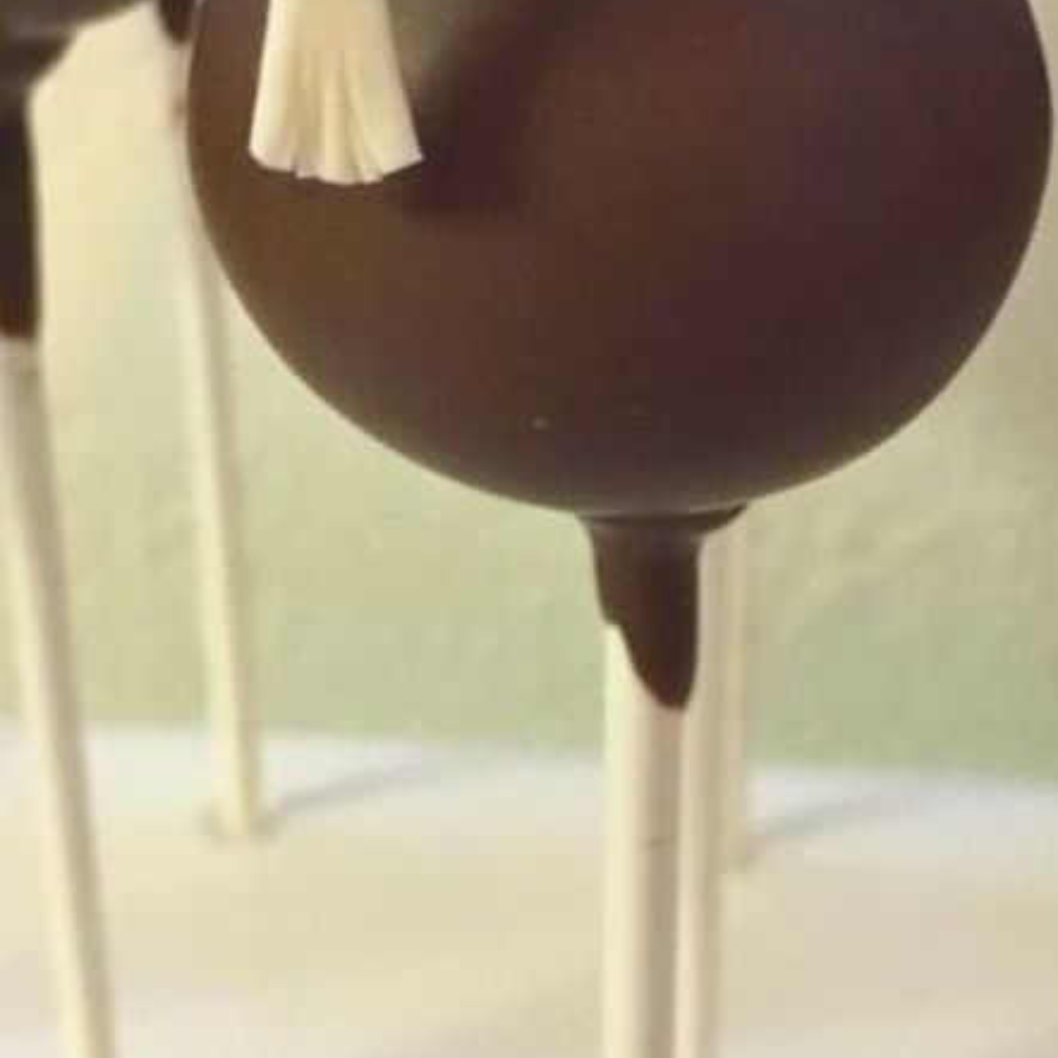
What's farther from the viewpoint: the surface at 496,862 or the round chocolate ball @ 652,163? The surface at 496,862 is the more distant one.
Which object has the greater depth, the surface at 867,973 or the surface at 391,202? Farther: the surface at 867,973
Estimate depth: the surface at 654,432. The camera is 207 mm from the surface at 654,432.
